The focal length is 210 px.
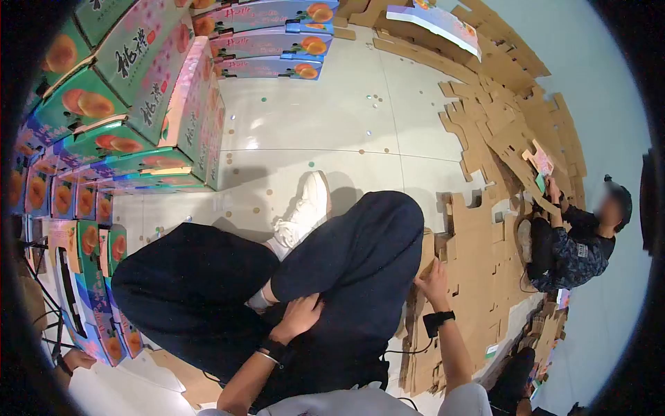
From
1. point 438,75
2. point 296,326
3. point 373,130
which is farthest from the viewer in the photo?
point 438,75

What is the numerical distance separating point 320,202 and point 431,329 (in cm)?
43.8

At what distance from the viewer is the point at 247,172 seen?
523mm

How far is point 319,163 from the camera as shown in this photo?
22.91 inches

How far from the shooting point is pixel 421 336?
521 mm

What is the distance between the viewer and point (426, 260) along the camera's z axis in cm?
57.6

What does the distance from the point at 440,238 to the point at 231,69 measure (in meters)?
0.855

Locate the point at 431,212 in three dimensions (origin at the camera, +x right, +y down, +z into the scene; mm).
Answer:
(327, 31, 656)

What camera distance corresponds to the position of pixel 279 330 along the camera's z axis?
369mm

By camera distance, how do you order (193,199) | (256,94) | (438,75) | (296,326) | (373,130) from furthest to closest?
(438,75) → (373,130) → (256,94) → (193,199) → (296,326)

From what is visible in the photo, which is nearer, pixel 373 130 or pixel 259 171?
pixel 259 171

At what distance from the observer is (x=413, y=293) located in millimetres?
562

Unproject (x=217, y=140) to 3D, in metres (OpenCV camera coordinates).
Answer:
(-0.302, -0.163, 0.476)

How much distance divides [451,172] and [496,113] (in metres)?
0.667

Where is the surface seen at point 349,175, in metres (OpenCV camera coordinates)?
(0.046, -0.079, 0.601)

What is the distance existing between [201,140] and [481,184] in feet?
3.271

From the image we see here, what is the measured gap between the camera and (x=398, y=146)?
0.657 m

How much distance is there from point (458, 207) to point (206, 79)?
31.70 inches

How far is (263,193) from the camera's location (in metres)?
0.530

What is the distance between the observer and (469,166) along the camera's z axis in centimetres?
74.7

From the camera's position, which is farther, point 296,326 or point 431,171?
point 431,171

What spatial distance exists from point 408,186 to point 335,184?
23.9 centimetres
